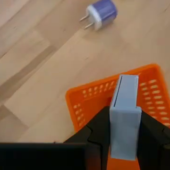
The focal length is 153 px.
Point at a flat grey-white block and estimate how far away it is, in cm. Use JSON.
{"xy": [124, 113], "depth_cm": 7.8}
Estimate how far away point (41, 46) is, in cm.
21.7
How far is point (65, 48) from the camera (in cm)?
22.2
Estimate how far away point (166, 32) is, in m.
0.25
